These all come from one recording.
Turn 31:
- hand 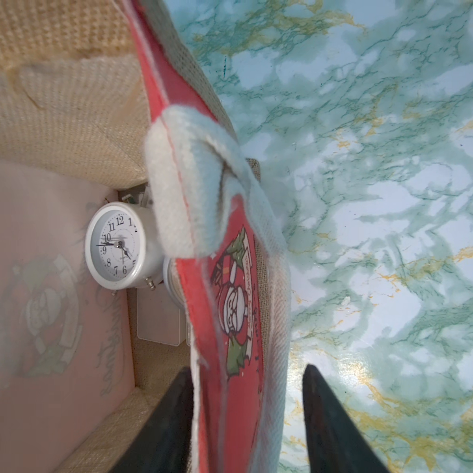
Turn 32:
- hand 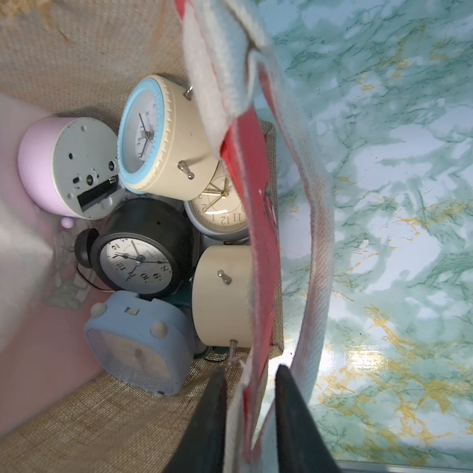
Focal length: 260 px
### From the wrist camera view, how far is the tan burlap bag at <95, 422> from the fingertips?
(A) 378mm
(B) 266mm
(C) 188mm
(C)

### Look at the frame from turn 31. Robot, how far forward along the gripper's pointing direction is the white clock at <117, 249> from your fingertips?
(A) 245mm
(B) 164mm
(B)

